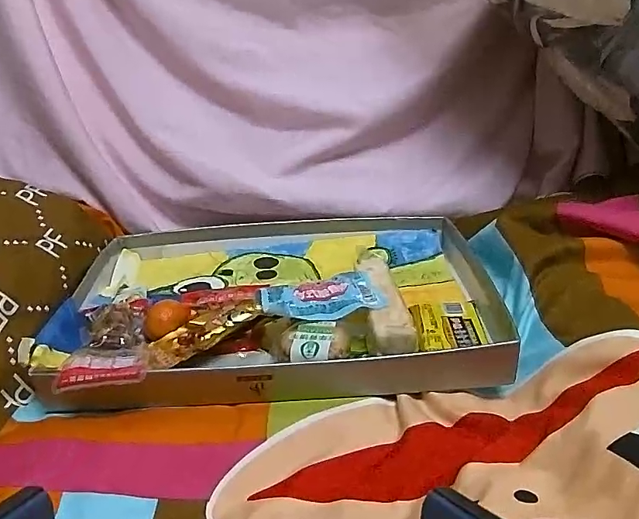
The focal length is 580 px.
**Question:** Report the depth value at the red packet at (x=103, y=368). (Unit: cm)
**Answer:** It's roughly 36.1 cm from the lens.

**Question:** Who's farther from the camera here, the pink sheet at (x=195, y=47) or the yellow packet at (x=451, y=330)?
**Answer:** The more distant is the pink sheet.

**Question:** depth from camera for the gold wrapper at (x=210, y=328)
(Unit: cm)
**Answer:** It's roughly 40.3 cm from the lens.

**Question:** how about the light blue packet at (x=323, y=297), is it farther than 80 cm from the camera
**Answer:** no

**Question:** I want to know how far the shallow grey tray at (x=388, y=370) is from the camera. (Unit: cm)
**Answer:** 37.0 cm.

